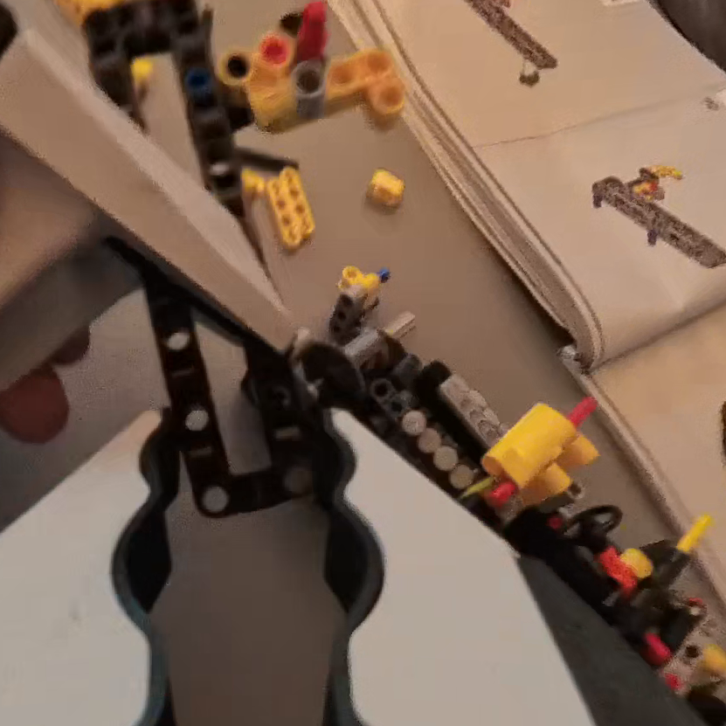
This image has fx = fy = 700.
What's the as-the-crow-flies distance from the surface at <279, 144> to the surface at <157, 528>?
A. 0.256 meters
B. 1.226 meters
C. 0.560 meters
A
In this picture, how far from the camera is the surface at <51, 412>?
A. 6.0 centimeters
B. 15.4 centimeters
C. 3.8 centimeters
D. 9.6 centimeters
B
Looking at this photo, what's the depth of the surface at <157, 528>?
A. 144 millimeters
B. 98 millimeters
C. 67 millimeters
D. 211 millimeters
B
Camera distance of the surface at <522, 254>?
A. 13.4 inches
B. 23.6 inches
A
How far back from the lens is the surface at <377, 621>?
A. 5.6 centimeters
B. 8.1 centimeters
B
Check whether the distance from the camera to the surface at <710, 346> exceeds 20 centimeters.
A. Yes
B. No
A
